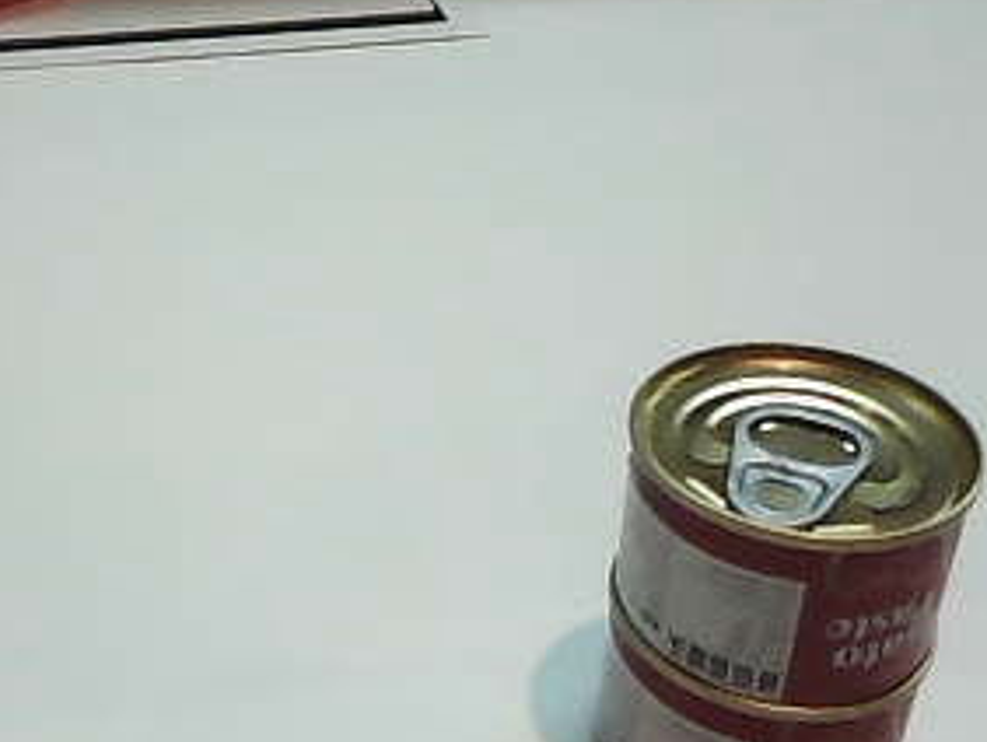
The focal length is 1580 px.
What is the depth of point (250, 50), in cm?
59.1
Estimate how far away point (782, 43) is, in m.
0.60
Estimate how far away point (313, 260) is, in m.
0.46
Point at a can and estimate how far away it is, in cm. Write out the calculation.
Location: (799, 491)
Edges: (773, 699), (816, 352)
Apparent size = √((816 − 773)² + (699 − 352)²) = 350 px
Physical size ≈ 5.7 cm
Depth = focal length × physical size ÷ apparent size = 1580 × 5.7 ÷ 350 = 25.7 cm
